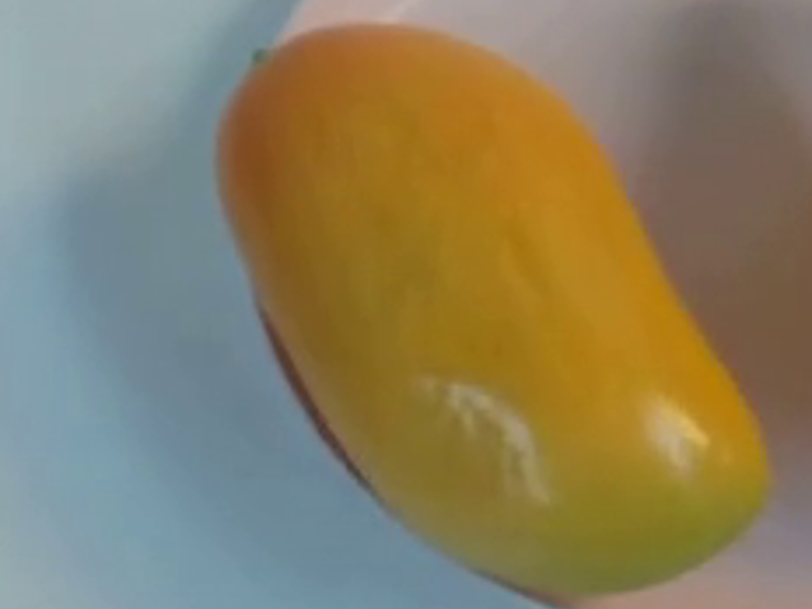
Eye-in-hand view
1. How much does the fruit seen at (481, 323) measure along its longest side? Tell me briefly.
About 11.4 centimetres.
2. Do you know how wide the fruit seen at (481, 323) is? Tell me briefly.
I'd estimate 6.5 centimetres.
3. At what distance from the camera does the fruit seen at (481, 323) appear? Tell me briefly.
Depth: 34.9 centimetres.
